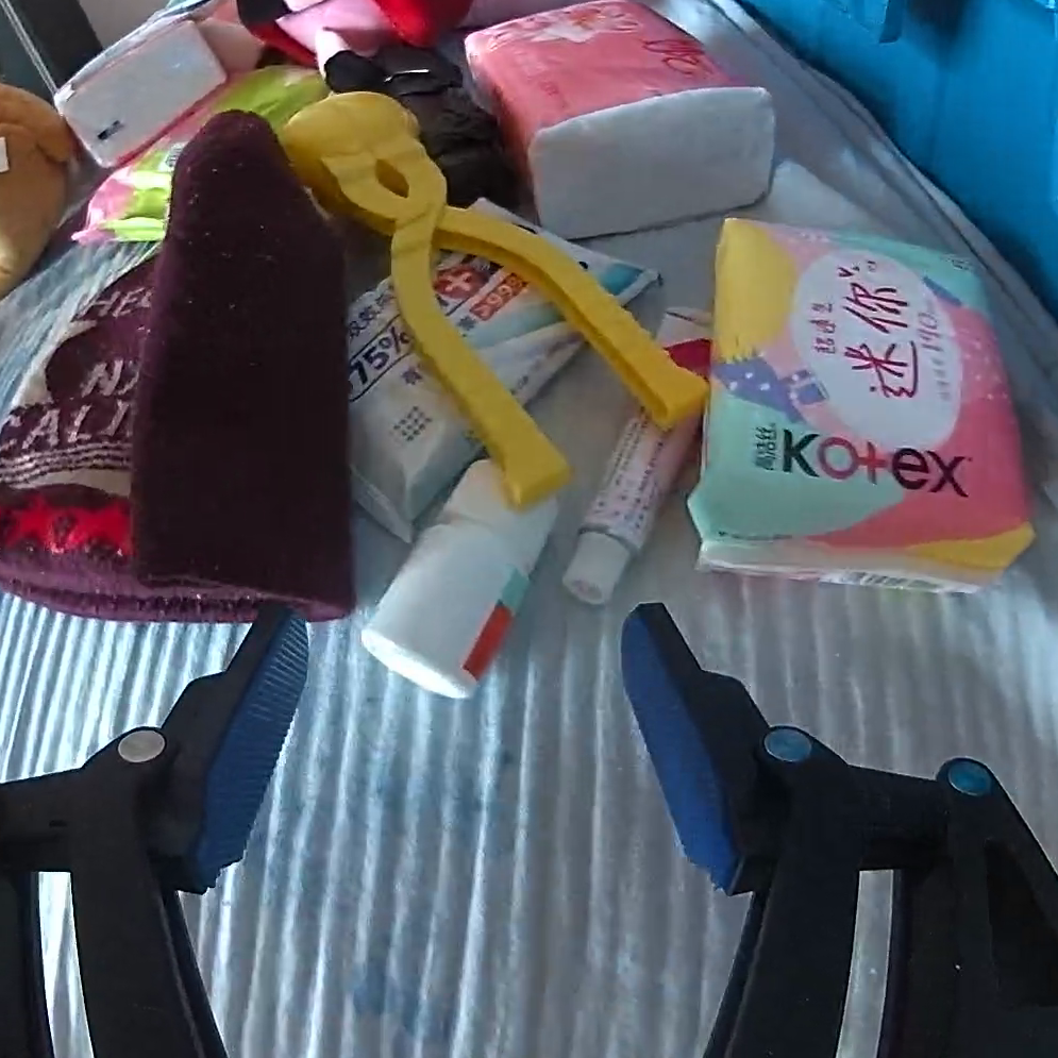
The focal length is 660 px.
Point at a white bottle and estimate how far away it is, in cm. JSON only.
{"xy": [457, 601], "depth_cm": 13.1}
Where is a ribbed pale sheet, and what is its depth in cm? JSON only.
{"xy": [479, 835], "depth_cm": 12.1}
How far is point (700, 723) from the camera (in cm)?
7.9
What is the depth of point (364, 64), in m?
0.27
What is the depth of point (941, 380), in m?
0.11
